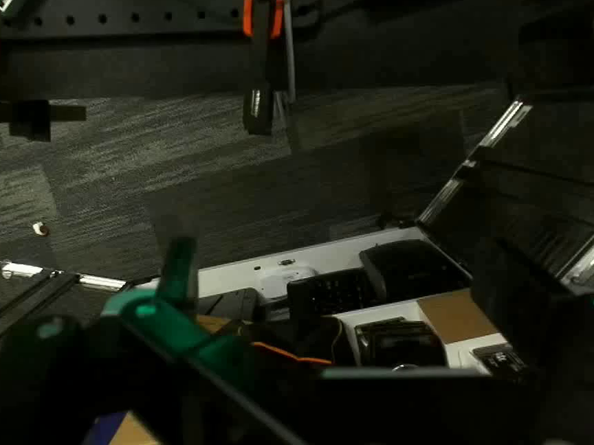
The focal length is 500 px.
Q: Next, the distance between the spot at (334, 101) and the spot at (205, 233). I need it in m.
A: I get 0.77 meters.
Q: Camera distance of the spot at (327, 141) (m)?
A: The depth is 2.10 meters.
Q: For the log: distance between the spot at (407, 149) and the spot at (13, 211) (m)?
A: About 1.72 meters, straight-line.
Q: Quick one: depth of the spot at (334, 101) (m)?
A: Around 2.07 meters.
